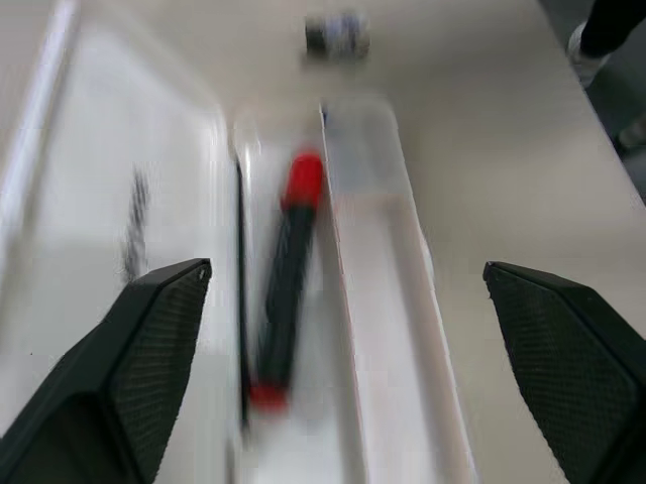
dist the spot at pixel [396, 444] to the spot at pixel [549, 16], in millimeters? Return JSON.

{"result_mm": 251}

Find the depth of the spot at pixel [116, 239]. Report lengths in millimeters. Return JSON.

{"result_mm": 131}

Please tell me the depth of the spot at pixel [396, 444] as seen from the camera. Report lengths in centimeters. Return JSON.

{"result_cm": 15.0}

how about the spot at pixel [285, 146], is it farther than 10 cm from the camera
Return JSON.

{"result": true}

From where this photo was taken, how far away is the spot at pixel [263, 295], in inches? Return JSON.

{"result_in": 7.1}

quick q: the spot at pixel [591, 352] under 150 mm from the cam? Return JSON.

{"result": true}

